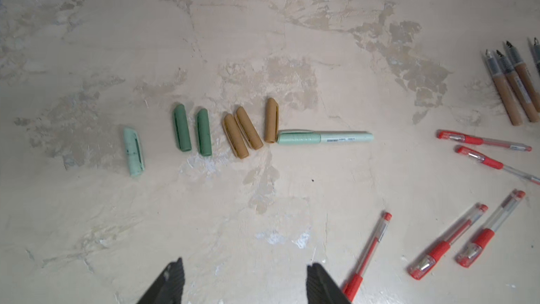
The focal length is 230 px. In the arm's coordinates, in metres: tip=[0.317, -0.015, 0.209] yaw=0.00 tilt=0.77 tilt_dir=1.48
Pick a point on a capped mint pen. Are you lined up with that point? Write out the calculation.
Capped mint pen: pixel (325, 138)
Going straight down, the gripper lands at: (227, 240)
Error right in the image ≈ 0.129 m
Error up in the image ≈ 0.120 m
Image right, in the arm's axes = (cos(yaw), sin(yaw)) = (cos(0.00), sin(0.00)) = (1.000, 0.000)
Image up, in the arm's axes = (-sin(yaw), cos(yaw)) = (0.000, 1.000)
Move = error right · image right + error up · image up = 0.129 · (1.000, 0.000) + 0.120 · (0.000, 1.000) = (0.129, 0.120) m
Target = tip + move = (0.317, -0.015) + (0.129, 0.120) = (0.446, 0.105) m
Distance to move = √(0.129² + 0.120²) = 0.176 m
Lined up (within 0.02 m)? 0.176 ≥ 0.02, so no
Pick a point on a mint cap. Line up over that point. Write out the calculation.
Mint cap: pixel (134, 152)
Going straight down, the gripper lands at: (227, 240)
Error right in the image ≈ -0.114 m
Error up in the image ≈ 0.095 m
Image right, in the arm's axes = (cos(yaw), sin(yaw)) = (cos(0.00), sin(0.00)) = (1.000, 0.000)
Image up, in the arm's axes = (-sin(yaw), cos(yaw)) = (0.000, 1.000)
Move = error right · image right + error up · image up = -0.114 · (1.000, 0.000) + 0.095 · (0.000, 1.000) = (-0.114, 0.095) m
Target = tip + move = (0.317, -0.015) + (-0.114, 0.095) = (0.203, 0.080) m
Distance to move = √((-0.114)² + 0.095²) = 0.148 m
Already lined up (within 0.02 m)? 0.148 ≥ 0.02, so no
